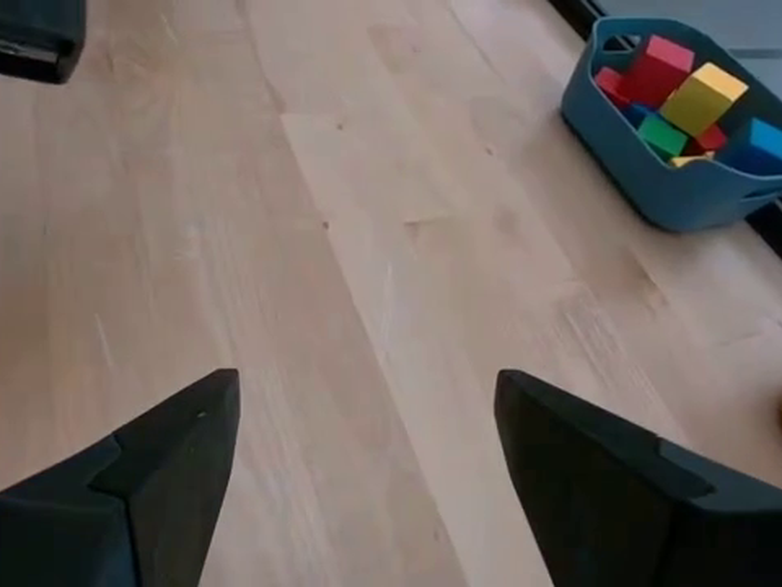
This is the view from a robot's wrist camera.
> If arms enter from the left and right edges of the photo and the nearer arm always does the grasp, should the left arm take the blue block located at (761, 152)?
no
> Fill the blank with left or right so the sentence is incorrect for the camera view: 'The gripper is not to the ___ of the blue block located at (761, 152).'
left
